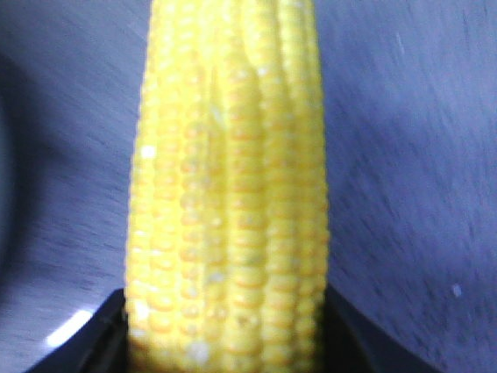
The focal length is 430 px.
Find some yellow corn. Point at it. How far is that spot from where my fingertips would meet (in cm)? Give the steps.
Where the fingertips would meet: pixel (224, 319), depth ≈ 11.7 cm
Yellow corn: pixel (227, 245), depth ≈ 8.2 cm
Ahead = object depth − fingertip depth = 8.2 − 11.7 = -3.5 cm
Right of the fingertips ≈ 0.0 cm
Down from the fingertips ≈ -2.3 cm
Total distance = √(ahead² + right² + down²) = √((-3.5)² + 0.0² + (-2.3)²) = 4.2 cm
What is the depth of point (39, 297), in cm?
24.6
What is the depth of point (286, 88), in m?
0.090
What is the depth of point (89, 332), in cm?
8.3
